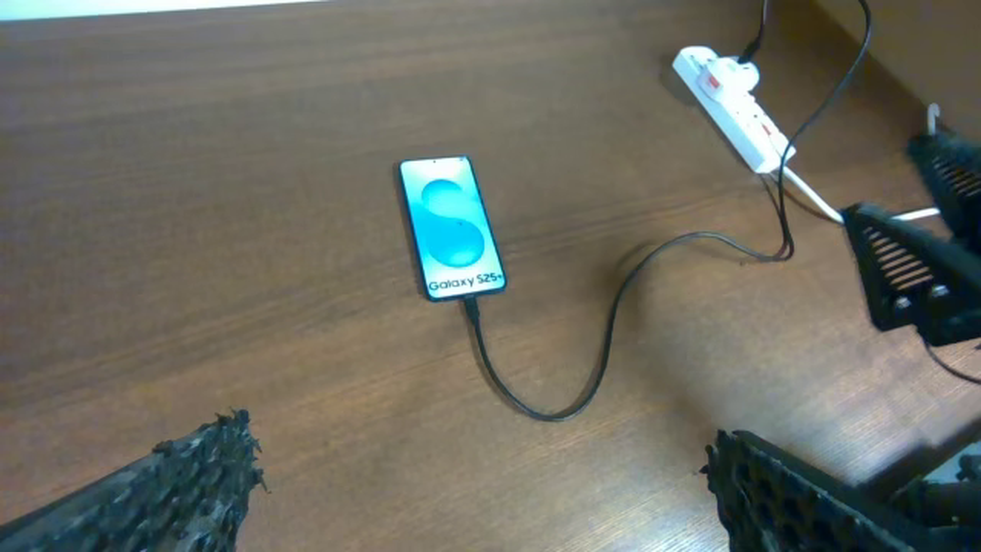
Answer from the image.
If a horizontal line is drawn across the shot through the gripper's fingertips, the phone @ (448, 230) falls above it.
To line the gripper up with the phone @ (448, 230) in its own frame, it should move 41 millimetres left and 98 millimetres down.
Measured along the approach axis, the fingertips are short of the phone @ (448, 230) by 377 millimetres.
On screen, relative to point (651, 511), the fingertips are higher.
